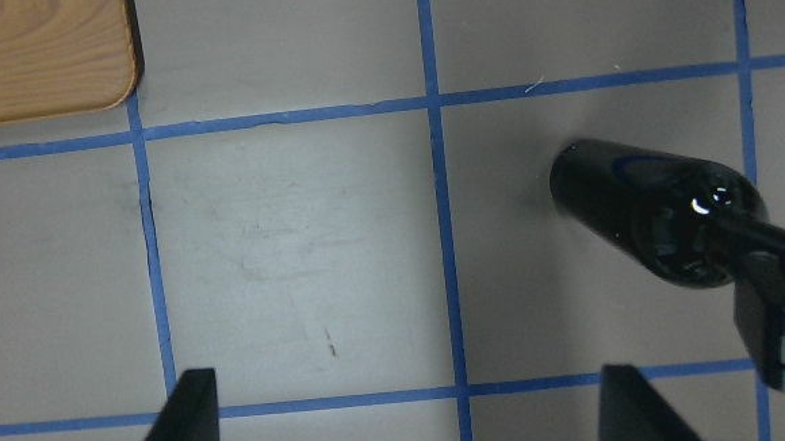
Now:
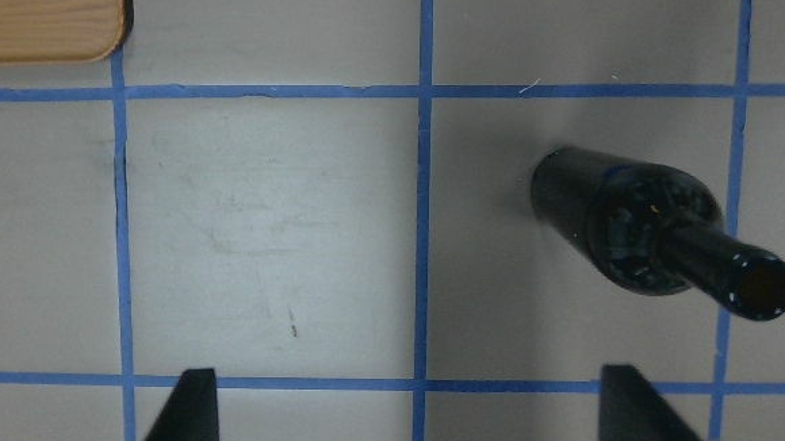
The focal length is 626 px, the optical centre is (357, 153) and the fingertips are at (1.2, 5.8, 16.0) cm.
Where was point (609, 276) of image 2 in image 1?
[654, 271]
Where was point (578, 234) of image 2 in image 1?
[621, 234]
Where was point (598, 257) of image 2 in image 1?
[644, 255]
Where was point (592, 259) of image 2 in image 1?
[635, 255]
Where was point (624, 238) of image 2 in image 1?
[669, 235]
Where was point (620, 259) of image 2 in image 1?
[666, 255]
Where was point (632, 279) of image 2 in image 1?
[680, 273]
